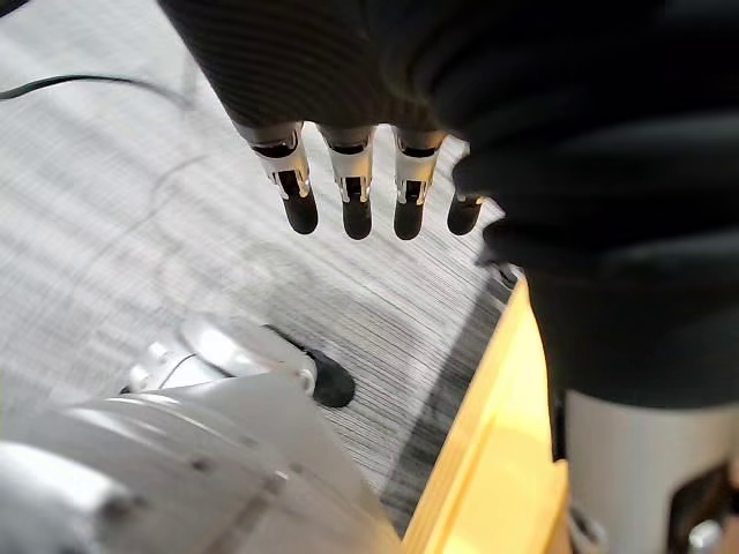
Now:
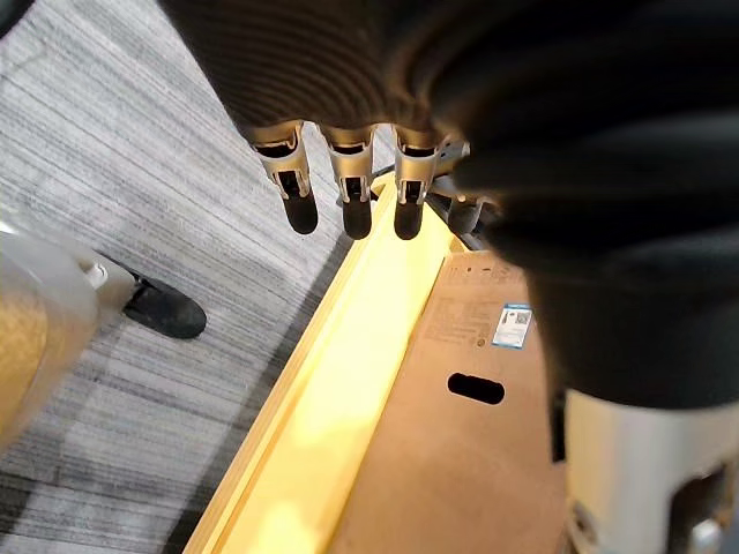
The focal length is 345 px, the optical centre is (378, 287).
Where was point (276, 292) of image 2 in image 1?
[417, 357]
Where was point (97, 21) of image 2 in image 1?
hidden
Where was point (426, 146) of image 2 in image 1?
on the gripper
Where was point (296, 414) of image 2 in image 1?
[463, 506]
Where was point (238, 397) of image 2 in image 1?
[384, 469]
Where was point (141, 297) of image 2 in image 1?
hidden
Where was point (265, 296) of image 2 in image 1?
[406, 361]
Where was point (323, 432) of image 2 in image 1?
[493, 528]
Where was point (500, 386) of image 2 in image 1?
out of view
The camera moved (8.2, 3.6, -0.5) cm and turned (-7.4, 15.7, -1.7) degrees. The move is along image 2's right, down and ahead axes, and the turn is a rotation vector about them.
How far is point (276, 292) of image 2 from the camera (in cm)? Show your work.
Same point in image 1: (417, 357)
Lens distortion: small
Corrected for the turn = (417, 357) rotated by (7.4, -15.7, 1.7) degrees = (320, 311)
Shift in x = 320 - 276 = 44 px
Pixels from centre = 320 - 378 = -58 px
Depth = (focal length * move right - pixels from centre * move ahead) / shift = (345 * 8.2 - (-58) * (-0.5)) / 44 = (2829 - 29) / 44 = 2800 / 44 = 63.6 cm
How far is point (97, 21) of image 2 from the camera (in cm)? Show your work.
Same point in image 1: hidden, so can't triangulate
Estimated depth: about 48.1 cm
